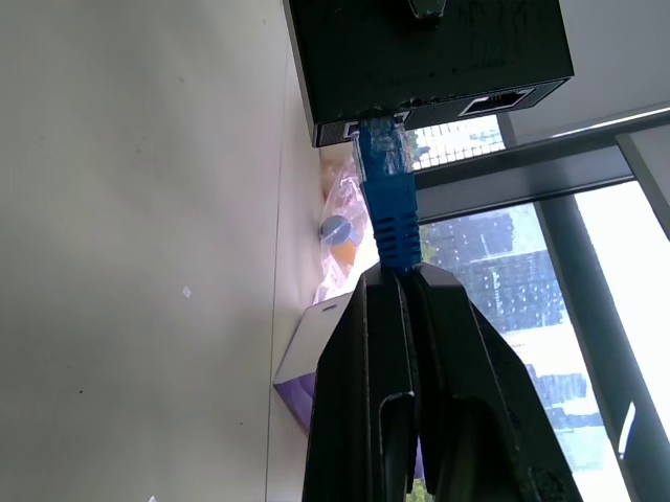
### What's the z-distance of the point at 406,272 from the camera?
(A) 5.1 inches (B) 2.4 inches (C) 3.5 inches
(C)

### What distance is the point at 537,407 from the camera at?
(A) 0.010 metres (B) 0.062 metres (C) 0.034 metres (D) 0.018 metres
(B)

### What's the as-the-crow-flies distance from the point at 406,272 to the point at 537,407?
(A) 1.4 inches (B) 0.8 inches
(A)

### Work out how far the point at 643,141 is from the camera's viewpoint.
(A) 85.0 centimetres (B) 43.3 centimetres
(A)

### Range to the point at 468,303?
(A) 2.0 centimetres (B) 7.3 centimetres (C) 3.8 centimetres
(B)

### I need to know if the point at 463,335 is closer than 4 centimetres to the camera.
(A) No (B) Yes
(A)

